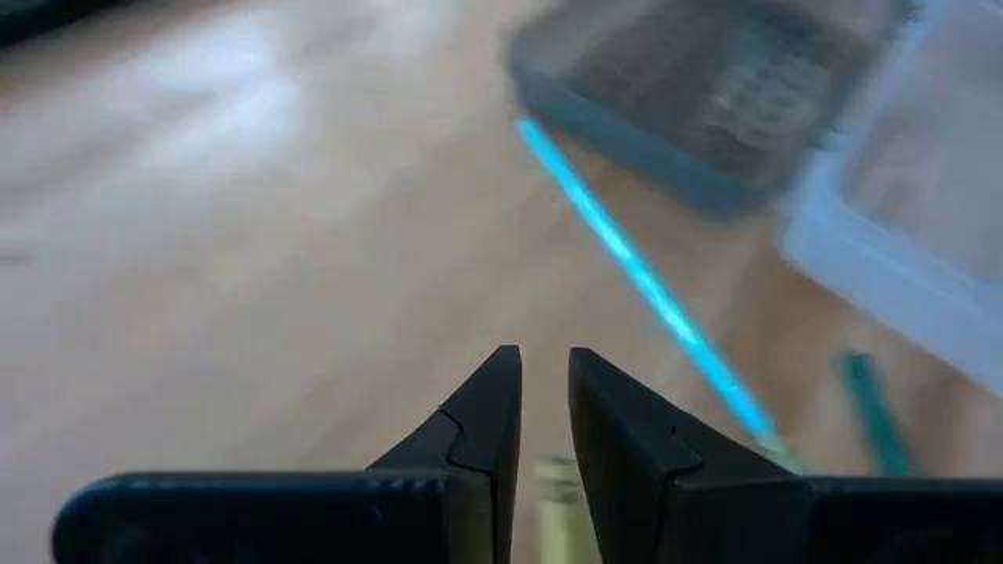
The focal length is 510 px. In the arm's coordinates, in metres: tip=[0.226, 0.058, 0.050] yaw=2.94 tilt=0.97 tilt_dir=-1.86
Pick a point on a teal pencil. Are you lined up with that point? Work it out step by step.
Teal pencil: at (643, 282)
Spot straight below the gripper: (516, 456)
Gap right in the picture ≈ 0.049 m
Gap up in the picture ≈ 0.066 m
Picture right, in the arm's axes = (cos(yaw), sin(yaw)) = (cos(2.94), sin(2.94)) = (-0.980, 0.200)
Picture up, in the arm's axes = (-sin(yaw), cos(yaw)) = (-0.200, -0.980)
Move = gap right × picture right + gap up × picture up = 0.049 × (-0.980, 0.200) + 0.066 × (-0.200, -0.980) = (-0.061, -0.055) m
Goal = tip + move = (0.226, 0.058) + (-0.061, -0.055) = (0.165, 0.003) m
Length of the move = √((-0.061)² + (-0.055)²) = 0.082 m
Lined up (within 0.02 m)? 0.082 ≥ 0.02, so no
